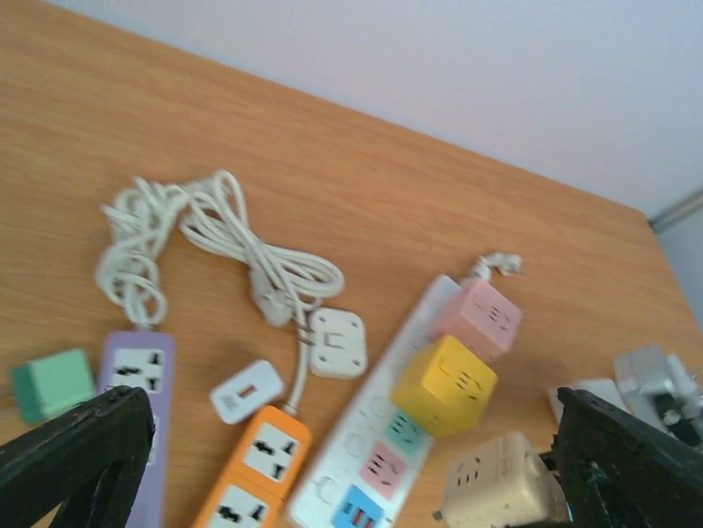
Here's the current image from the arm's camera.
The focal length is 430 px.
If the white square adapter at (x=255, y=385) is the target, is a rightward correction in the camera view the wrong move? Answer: Yes.
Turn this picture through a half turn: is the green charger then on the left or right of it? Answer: Right.
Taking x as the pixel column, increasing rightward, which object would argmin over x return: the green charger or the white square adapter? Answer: The green charger.
